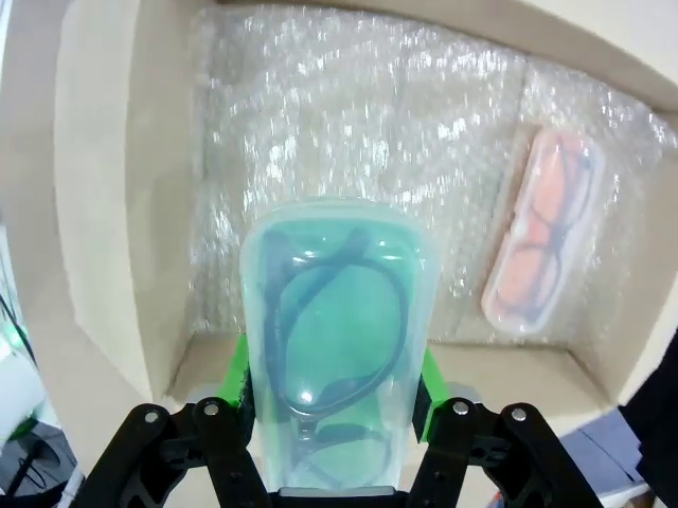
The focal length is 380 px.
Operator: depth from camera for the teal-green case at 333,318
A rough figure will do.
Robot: The camera is separated from the teal-green case at 333,318 by 105mm.
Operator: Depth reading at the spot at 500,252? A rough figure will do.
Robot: As far as I can tell, the spot at 500,252 is 273mm from the camera.
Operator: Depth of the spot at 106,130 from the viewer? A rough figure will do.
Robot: From where the picture was taken, the spot at 106,130 is about 153mm away.
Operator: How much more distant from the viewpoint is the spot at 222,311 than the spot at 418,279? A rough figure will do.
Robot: The front-to-back separation from the spot at 418,279 back to the spot at 222,311 is 181mm.
